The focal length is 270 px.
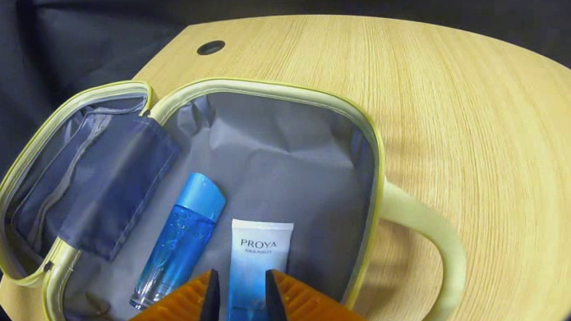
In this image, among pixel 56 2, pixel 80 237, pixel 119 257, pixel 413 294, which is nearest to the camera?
pixel 80 237

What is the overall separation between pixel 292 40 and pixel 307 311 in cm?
42.8

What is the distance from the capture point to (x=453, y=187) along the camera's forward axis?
8.72 inches

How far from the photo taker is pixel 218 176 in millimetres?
256

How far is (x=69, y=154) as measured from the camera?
306 millimetres

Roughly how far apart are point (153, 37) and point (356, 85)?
527 millimetres

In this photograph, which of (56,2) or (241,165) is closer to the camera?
(241,165)

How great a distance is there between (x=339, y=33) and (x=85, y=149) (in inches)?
17.98

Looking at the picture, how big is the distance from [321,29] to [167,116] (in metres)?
0.330

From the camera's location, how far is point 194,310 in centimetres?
9.4

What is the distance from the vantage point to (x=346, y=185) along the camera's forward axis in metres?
0.235

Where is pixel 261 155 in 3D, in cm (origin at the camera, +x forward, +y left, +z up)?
(26.7, 2.4, 0.6)

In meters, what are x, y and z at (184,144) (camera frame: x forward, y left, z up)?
(0.267, 0.108, 0.020)

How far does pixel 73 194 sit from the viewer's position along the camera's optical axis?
26.5 centimetres

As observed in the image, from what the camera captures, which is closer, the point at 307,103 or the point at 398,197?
the point at 398,197

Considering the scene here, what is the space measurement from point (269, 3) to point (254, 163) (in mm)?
385

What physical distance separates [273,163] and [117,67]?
0.635 metres

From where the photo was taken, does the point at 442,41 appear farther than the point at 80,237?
Yes

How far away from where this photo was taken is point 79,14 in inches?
16.32

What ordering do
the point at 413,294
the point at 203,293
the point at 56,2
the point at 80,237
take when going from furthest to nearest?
the point at 56,2
the point at 413,294
the point at 80,237
the point at 203,293

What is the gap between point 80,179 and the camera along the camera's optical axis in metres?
0.275

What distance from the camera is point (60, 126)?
308 millimetres

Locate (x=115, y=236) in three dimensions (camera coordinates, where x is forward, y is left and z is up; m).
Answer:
(0.192, 0.151, -0.080)
